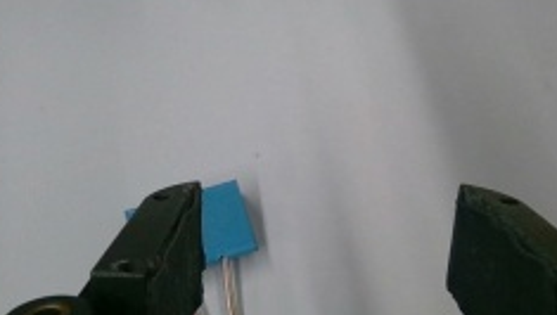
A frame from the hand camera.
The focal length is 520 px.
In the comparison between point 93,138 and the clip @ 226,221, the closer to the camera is the clip @ 226,221.
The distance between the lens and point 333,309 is 18.2 centimetres.
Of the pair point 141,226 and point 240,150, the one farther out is point 240,150.
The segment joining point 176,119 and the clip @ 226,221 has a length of 5.9 centimetres.
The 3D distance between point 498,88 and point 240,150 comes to 11.2 centimetres.
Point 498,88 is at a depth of 21.8 centimetres.
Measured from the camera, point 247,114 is 21.7 centimetres away.
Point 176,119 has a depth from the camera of 21.7 centimetres.
